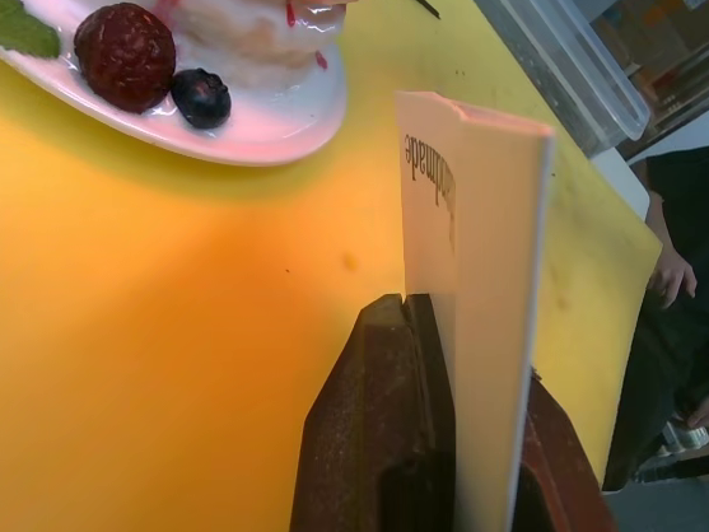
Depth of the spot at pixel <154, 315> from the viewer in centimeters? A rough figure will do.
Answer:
10 cm.
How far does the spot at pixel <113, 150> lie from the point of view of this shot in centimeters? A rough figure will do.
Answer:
12 cm.
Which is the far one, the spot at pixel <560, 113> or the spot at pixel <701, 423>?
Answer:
The spot at pixel <701, 423>.
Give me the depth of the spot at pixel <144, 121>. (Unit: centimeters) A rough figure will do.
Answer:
11 cm.
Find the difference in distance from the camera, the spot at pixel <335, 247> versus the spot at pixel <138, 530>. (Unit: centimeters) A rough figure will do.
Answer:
6 cm.
